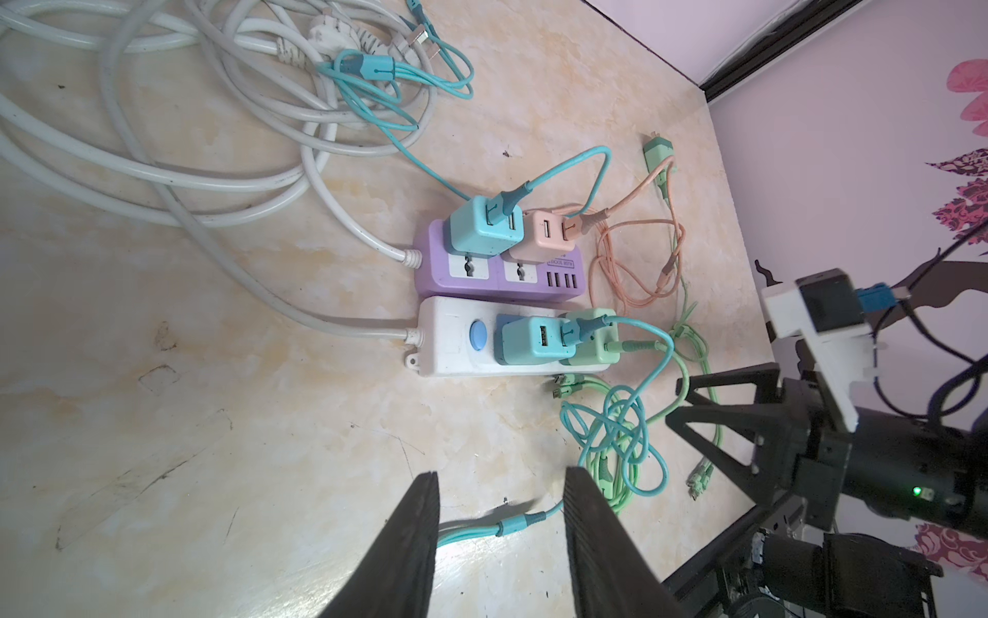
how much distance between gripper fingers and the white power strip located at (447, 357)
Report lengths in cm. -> 14.5cm
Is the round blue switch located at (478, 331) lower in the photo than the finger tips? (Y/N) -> N
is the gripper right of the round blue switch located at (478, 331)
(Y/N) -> Y
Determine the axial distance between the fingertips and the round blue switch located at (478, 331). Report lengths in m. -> 0.152m
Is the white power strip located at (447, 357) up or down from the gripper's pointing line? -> down
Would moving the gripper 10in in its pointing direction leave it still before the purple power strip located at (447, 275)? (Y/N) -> N
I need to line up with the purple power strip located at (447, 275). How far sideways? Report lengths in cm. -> left: 3.4cm
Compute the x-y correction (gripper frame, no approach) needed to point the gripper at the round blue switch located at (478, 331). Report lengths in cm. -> left: 1.2cm and down: 4.7cm
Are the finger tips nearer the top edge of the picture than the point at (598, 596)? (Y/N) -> Y
